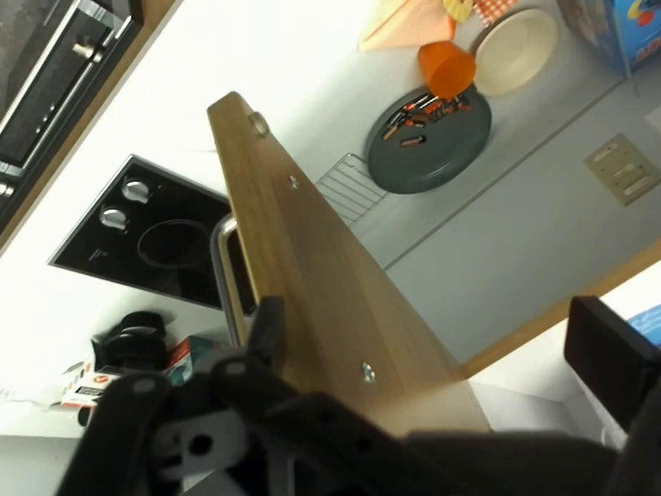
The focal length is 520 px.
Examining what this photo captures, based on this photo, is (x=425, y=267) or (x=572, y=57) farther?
(x=425, y=267)

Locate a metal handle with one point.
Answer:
[224, 278]

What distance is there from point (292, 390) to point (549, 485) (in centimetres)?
4.9

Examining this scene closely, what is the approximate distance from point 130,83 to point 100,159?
152 millimetres

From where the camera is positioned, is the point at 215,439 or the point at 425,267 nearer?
the point at 215,439

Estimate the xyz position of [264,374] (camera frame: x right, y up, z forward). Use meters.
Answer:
(-0.014, -0.028, 0.113)

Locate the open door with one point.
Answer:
(334, 278)

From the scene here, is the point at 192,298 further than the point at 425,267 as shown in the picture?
Yes

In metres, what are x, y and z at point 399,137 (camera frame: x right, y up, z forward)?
(0.130, 0.208, 0.976)

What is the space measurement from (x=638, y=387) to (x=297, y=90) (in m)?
0.79

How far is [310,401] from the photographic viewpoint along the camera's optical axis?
0.10 m

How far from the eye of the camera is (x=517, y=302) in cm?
93.8

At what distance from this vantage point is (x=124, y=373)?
1.21m

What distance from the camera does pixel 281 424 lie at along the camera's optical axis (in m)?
0.09

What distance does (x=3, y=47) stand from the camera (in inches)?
59.68

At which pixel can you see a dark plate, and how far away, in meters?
(426, 151), 1.022 meters

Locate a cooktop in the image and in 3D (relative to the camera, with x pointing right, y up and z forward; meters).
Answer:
(150, 229), at (-0.341, 0.036, 0.979)

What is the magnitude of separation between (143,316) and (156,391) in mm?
1151

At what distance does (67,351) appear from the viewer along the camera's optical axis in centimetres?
121.3

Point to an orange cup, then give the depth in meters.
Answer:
(447, 69), 0.818 meters

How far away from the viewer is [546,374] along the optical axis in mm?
612

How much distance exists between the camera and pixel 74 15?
934mm
